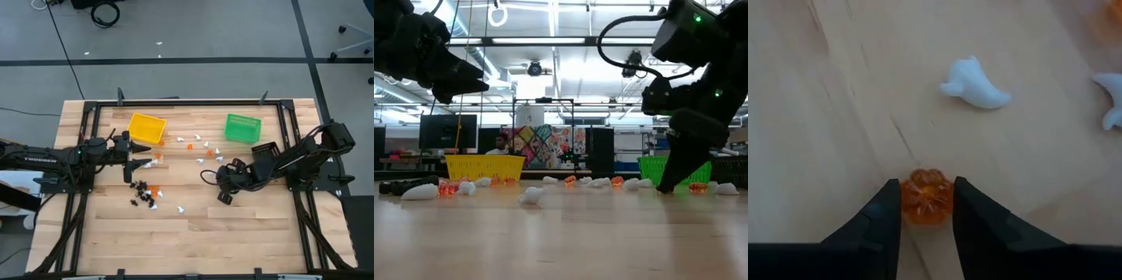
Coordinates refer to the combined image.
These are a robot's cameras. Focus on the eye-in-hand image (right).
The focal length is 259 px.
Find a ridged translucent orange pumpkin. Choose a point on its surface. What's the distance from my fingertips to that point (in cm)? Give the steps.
Where the fingertips would meet: pixel (925, 188), depth ~ 10.9 cm
Ridged translucent orange pumpkin: pixel (925, 197), depth ~ 10.3 cm
Forward = object depth - fingertip depth = 10.3 - 10.9 = -0.6 cm
Right of the fingertips ~ 0.0 cm
Down from the fingertips ~ 0.3 cm
Straight-line distance = sqrt(forward**2 + right**2 + down**2) = sqrt((-0.6)**2 + 0.0**2 + 0.3**2) = 0.7 cm
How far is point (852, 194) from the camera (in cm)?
11.3
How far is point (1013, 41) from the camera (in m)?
0.125
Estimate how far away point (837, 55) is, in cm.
12.2
